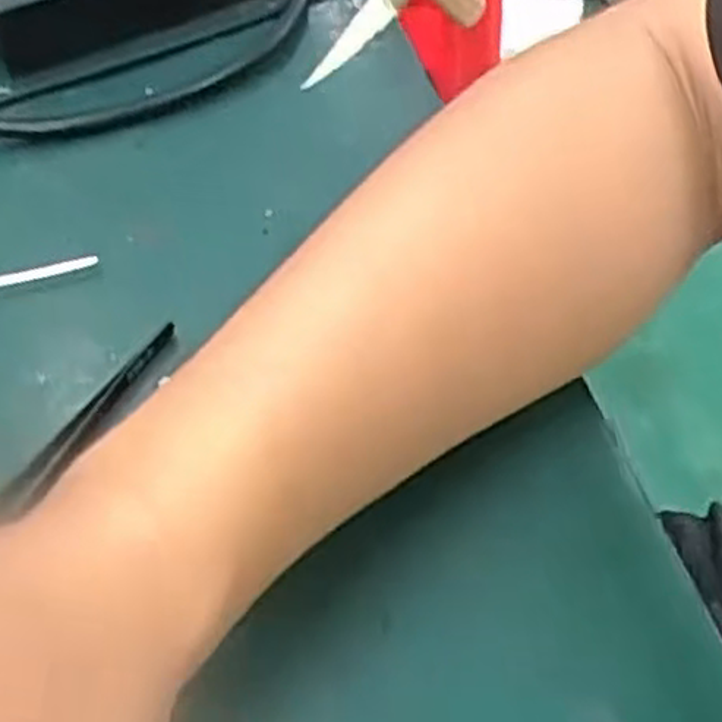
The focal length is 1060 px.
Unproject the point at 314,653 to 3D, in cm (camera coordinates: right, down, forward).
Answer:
(-1.2, 7.5, 27.4)

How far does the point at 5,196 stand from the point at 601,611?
233 mm

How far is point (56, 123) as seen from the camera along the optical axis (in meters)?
0.369

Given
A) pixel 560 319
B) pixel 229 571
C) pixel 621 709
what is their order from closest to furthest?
pixel 229 571
pixel 621 709
pixel 560 319

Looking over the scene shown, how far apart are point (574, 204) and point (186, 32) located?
174 mm

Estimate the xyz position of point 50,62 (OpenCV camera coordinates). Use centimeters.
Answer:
(-11.5, -11.0, 38.4)

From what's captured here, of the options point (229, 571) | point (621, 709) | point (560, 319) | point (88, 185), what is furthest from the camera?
point (88, 185)

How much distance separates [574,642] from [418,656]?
0.140 ft

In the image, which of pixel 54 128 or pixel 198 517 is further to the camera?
pixel 54 128

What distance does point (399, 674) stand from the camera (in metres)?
0.278

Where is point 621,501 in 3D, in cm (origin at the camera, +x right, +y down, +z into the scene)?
(7.5, 4.0, 30.7)

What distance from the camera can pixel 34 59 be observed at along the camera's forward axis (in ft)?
1.255

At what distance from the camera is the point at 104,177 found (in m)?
0.361

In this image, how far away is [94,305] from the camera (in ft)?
1.091

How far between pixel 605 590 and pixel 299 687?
3.46 inches

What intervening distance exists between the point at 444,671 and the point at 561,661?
3.2 centimetres

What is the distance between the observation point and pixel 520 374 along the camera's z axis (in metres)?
0.298

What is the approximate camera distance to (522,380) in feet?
0.978

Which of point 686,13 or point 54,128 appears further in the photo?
point 54,128

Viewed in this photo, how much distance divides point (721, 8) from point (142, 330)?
19.7 centimetres

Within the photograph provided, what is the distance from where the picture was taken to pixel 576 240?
31.1 centimetres

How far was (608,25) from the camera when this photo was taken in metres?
0.331

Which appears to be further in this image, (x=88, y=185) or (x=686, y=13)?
(x=88, y=185)
